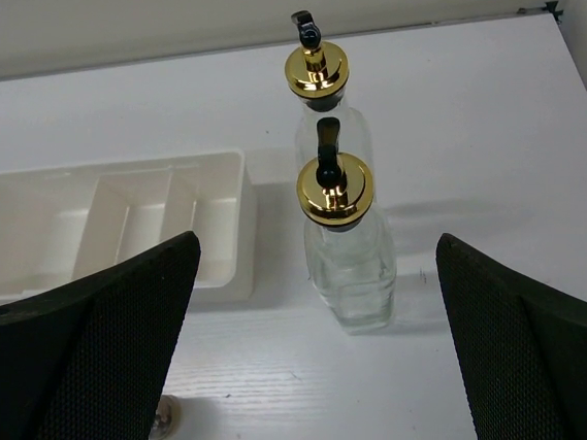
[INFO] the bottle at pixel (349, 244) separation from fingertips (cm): 7
